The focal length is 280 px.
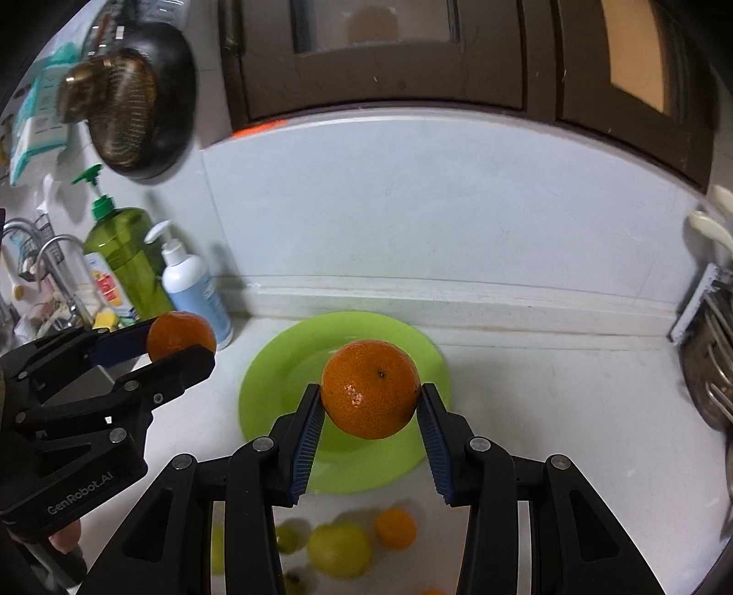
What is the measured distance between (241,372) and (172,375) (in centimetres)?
24.2

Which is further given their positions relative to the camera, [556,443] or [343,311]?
[343,311]

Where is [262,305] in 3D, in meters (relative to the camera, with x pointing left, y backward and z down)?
(0.154, -0.385, -0.014)

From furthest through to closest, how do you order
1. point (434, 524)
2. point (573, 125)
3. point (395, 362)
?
point (573, 125) → point (434, 524) → point (395, 362)

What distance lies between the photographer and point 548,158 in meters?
0.206

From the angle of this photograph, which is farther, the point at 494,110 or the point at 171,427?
the point at 171,427

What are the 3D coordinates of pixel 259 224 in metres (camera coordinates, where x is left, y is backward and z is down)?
(0.134, -0.313, -0.110)

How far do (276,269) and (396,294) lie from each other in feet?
0.527

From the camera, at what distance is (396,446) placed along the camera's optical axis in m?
0.234

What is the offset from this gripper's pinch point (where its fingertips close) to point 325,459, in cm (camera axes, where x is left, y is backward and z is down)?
(4.2, -10.4, 9.6)

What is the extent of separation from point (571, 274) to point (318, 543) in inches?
15.11

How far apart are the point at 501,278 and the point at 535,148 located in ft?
0.525

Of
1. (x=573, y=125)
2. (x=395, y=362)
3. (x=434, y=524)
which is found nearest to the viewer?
(x=395, y=362)

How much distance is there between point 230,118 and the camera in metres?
0.275

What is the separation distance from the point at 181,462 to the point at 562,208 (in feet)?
1.160

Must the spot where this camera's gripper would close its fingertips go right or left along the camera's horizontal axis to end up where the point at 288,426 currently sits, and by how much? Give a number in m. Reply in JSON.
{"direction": "left", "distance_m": 0.029}

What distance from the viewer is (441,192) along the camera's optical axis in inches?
10.18

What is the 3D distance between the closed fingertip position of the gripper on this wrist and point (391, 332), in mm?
207

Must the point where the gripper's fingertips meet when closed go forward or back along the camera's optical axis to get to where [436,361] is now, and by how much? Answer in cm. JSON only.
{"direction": "forward", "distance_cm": 16.4}

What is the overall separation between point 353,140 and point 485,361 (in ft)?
0.922

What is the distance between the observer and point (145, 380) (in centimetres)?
8.7

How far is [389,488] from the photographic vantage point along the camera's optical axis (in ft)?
0.711

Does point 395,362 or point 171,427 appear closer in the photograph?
point 395,362

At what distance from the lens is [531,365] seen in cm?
29.9

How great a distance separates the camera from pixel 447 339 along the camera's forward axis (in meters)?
0.343

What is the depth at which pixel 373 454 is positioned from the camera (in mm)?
232

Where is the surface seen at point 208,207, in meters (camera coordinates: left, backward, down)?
(0.207, -0.301, -0.138)
